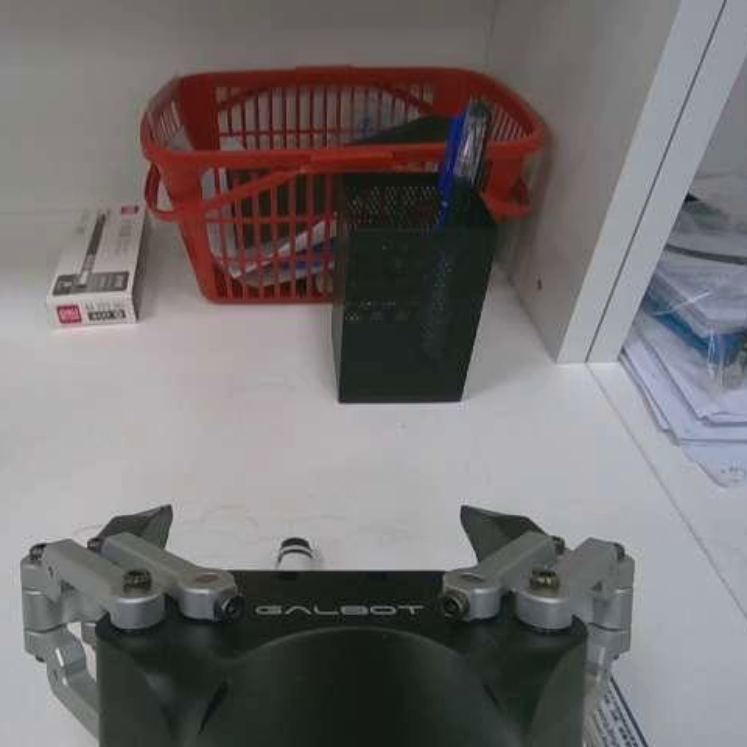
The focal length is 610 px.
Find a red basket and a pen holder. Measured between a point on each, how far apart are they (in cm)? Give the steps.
Red basket: at (235, 203), depth ≈ 36.6 cm
Pen holder: at (411, 279), depth ≈ 29.9 cm
Offset across the image ≈ 10.8 cm
Depth offset = 36.6 − 29.9 = 6.7 cm
Total distance = √(offset across the image² + depth offset²) = √(10.8² + 6.7²) = 12.7 cm
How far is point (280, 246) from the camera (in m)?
0.394
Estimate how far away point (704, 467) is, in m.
0.313
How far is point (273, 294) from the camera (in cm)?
42.8
